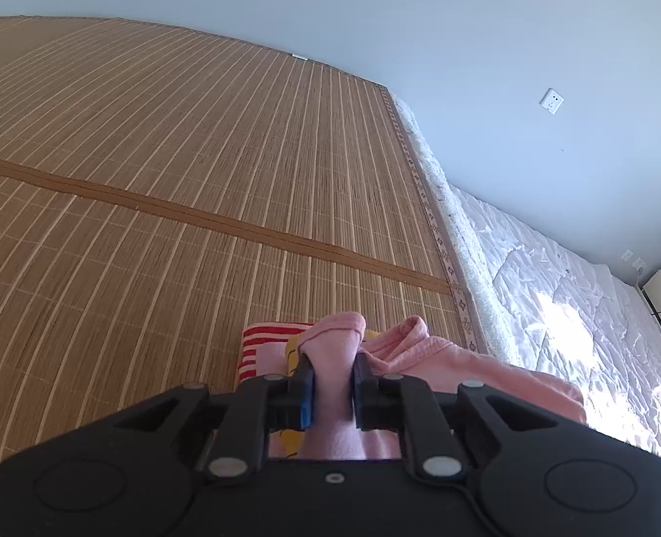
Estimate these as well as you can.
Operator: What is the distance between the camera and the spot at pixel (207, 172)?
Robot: About 406mm
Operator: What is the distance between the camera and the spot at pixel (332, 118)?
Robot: About 669mm
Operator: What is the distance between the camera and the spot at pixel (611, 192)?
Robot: About 1495mm
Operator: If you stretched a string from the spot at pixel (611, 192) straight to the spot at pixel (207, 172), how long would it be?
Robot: About 2008mm
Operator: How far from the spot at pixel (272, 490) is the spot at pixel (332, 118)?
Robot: About 702mm
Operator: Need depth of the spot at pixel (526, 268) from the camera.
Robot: About 1220mm
